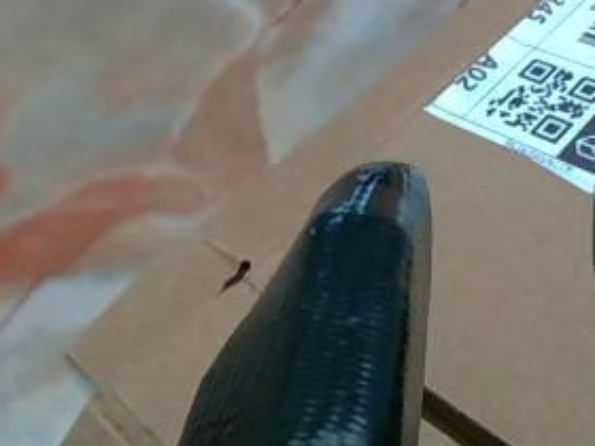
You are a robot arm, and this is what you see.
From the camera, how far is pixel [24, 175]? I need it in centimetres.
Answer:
23.5 centimetres.
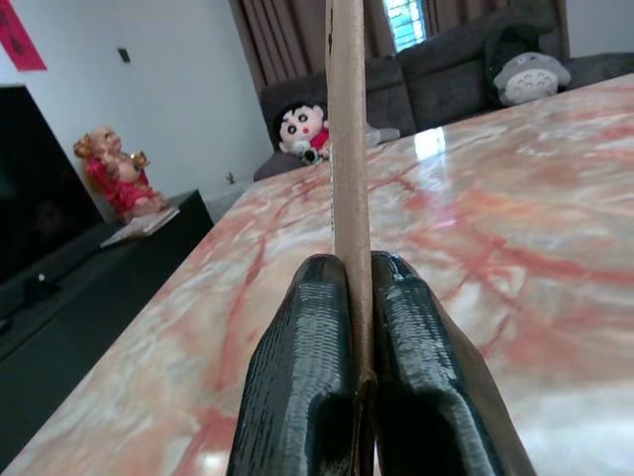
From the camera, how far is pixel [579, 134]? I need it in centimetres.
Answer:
56.5 centimetres.
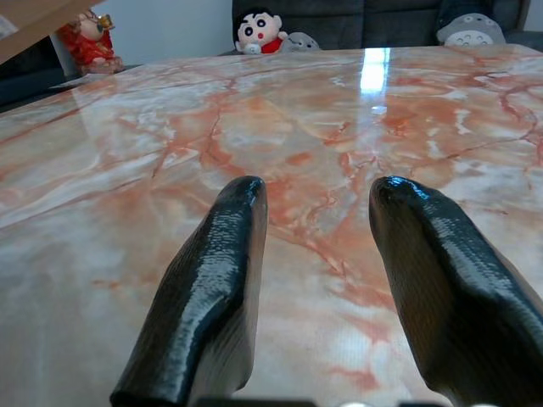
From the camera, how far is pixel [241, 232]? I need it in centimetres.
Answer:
6.5 centimetres.
